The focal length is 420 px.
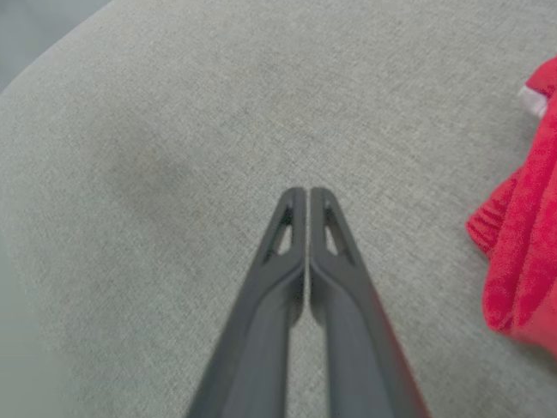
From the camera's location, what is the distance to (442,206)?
17.4cm

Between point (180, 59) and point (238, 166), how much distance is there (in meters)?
0.134

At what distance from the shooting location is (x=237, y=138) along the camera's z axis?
0.806ft

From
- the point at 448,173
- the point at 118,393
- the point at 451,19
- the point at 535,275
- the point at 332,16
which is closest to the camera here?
the point at 535,275

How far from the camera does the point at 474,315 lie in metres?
0.150

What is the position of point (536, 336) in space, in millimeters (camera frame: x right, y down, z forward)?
(66, 33, 104)

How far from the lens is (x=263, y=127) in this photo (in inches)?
9.49

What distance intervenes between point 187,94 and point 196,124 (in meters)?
0.034

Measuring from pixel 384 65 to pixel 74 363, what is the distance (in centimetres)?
22.9

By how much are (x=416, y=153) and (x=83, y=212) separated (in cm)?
20.8

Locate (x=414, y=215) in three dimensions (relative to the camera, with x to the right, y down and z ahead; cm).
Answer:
(5.8, 0.2, 17.8)

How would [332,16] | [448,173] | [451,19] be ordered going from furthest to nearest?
[332,16]
[451,19]
[448,173]

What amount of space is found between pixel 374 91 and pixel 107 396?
0.201m

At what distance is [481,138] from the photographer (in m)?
0.184

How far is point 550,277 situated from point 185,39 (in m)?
0.310

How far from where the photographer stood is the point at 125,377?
20.7cm

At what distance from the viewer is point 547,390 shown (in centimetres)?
13.1

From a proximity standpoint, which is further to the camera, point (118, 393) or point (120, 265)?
point (120, 265)

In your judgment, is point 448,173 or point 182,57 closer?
point 448,173

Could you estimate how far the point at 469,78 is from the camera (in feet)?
0.671

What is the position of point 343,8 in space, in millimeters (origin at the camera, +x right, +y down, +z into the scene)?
(45, -140, 278)

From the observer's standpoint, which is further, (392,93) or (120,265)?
(120,265)

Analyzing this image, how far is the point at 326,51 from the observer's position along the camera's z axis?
25.6 cm
